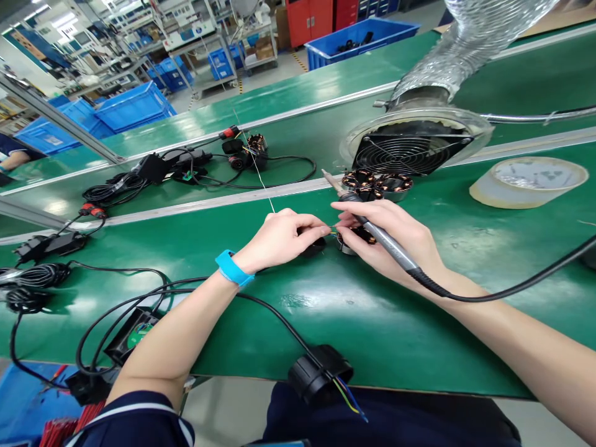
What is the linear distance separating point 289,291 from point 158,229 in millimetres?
379

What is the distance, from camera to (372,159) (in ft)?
1.20

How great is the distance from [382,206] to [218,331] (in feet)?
1.07

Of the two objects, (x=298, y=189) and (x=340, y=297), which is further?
(x=298, y=189)

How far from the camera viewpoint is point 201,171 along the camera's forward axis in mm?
530

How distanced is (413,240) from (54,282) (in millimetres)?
725

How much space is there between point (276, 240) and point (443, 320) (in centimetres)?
24.4

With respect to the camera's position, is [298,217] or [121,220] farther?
[121,220]

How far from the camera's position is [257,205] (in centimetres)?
43.4

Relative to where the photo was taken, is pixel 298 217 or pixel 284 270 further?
pixel 284 270

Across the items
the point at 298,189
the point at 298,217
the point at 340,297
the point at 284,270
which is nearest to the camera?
the point at 298,217

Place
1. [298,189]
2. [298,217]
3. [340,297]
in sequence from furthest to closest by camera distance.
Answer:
[298,189] > [340,297] > [298,217]

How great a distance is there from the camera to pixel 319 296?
0.31 m

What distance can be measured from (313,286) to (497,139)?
502 mm

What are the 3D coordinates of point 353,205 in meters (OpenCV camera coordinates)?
(0.057, -0.026, 0.233)

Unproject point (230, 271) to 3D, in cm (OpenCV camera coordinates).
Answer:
(-8.0, 7.6, 22.0)

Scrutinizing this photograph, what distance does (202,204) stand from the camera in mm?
461

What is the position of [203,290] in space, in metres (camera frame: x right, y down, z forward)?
(-0.117, 0.111, 0.223)

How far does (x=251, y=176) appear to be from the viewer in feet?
1.66

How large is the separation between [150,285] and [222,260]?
324mm

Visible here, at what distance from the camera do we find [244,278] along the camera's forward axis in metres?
0.23

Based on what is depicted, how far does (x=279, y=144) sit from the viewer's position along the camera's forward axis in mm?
585

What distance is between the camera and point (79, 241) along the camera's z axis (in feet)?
1.33
